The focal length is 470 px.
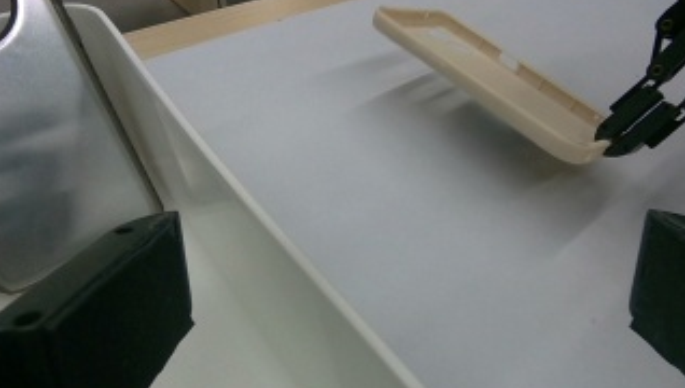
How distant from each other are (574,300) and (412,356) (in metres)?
0.090

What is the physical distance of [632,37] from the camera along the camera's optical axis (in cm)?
43.2

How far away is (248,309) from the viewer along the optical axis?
0.691 ft

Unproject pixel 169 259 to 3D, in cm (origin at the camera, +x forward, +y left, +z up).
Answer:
(8.7, 3.1, -1.2)

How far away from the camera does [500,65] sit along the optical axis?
326 mm

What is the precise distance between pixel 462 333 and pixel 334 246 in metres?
0.078

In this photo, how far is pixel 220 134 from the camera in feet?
1.030

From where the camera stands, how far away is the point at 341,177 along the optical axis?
0.941ft

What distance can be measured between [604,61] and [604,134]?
19.2 centimetres

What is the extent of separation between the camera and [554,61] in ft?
1.304

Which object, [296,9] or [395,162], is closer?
[395,162]

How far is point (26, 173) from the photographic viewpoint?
223mm

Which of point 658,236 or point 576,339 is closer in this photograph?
point 658,236

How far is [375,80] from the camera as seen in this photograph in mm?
367

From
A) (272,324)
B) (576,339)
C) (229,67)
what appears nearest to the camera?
(272,324)

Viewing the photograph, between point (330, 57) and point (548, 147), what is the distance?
0.211 meters

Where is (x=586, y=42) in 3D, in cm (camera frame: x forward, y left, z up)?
(42.4, -23.0, 14.3)
